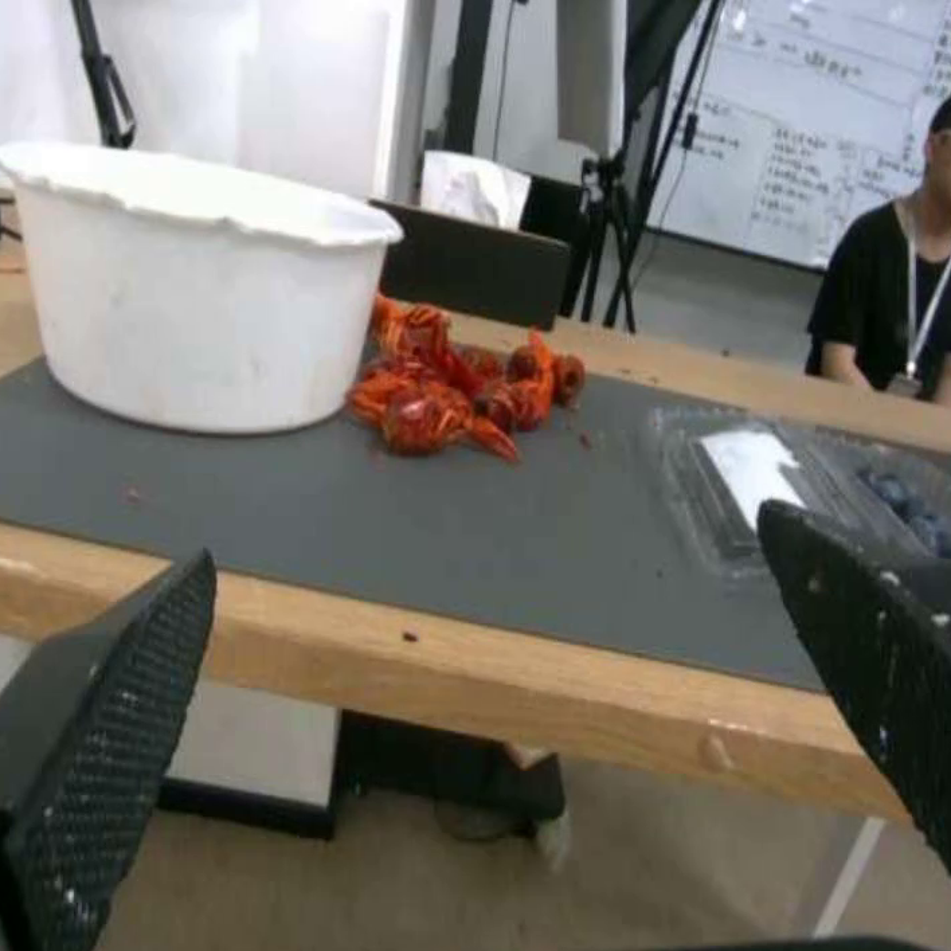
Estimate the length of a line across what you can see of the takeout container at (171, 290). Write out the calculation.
Actual size ≈ 18.2 cm
Edge pixels: (29, 262), (366, 330)
Size in the image = √((366 − 29)² + (330 − 262)²) = 344 px
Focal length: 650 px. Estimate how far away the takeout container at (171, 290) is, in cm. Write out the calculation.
Depth = focal length × actual size / size in the image = 650 × 18.2 / 344 = 34.4 cm
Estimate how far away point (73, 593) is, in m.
0.24
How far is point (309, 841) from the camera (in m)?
1.17
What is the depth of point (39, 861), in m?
0.07
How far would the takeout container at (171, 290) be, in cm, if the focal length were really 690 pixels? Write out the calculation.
Depth = focal length × actual size / size in the image = 690 × 18.2 / 344 = 36.5 cm
